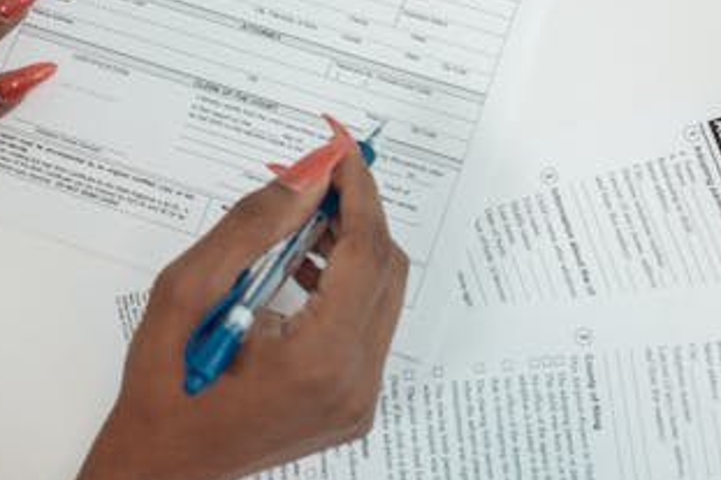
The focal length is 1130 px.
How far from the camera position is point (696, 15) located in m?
0.64

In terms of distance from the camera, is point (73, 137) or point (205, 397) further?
point (73, 137)

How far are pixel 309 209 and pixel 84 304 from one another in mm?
176

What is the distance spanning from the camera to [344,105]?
2.12ft

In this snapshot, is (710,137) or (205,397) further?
(710,137)

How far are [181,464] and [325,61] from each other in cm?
25

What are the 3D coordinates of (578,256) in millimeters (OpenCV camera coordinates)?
(118, 9, 614)

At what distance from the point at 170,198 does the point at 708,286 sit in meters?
0.30

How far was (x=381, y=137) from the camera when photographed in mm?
637

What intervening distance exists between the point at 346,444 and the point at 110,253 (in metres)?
0.17

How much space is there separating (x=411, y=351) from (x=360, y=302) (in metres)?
0.10

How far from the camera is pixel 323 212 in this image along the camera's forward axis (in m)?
0.55

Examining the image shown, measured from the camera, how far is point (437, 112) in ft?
2.10

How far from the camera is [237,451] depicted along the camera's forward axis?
1.78ft

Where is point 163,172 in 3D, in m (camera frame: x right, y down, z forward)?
(-0.11, -0.04, 0.65)

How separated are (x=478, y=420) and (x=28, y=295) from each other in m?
0.26

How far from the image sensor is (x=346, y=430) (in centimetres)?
55

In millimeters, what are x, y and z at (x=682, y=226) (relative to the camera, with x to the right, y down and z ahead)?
(174, -8, 613)

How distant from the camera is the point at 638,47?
0.64 metres

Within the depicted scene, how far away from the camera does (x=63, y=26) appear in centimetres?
68

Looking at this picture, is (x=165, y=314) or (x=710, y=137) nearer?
(x=165, y=314)
